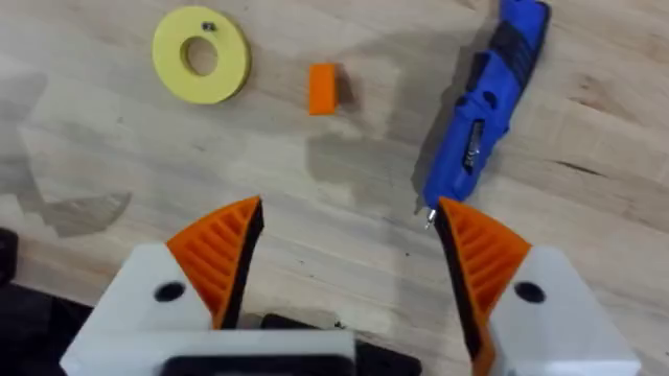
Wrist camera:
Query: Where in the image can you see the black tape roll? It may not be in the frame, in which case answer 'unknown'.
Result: unknown
Query: How far does the camera sit from pixel <48, 66>? In cm, please.
Result: Approx. 38.3 centimeters
Query: Find a blue screwdriver and give the pixel. It may not be in the frame, in which case answer 'unknown'.
Result: <483, 104>
